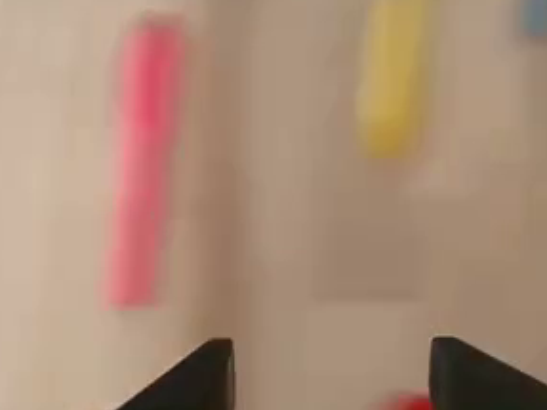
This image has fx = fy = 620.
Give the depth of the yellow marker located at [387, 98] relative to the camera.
245 mm
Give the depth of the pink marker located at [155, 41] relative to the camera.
286 mm
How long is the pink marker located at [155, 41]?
136 mm
